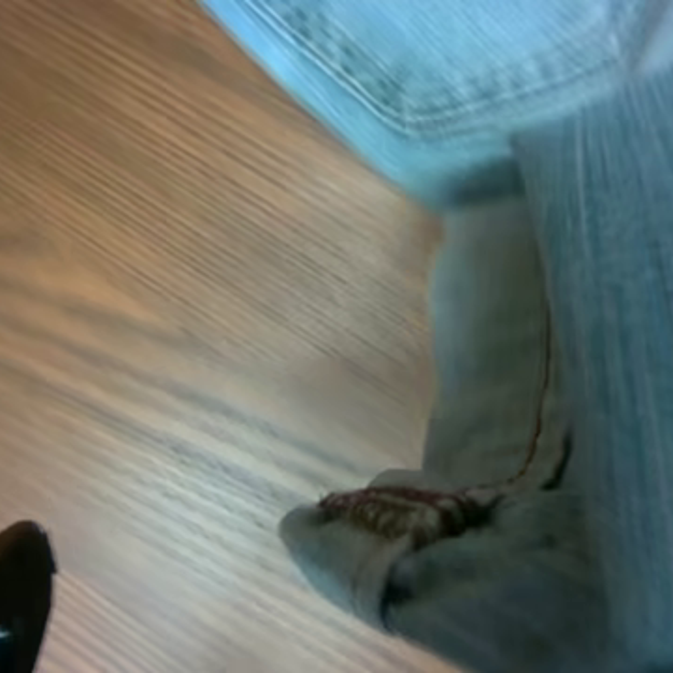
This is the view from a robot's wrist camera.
gripper tip distance to the denim seen at (432, 75) = 15 centimetres
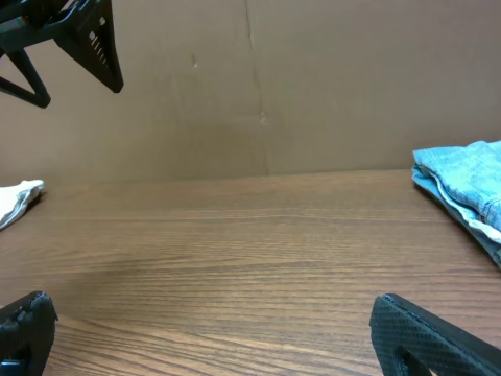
gripper tip distance to the denim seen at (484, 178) = 42 centimetres
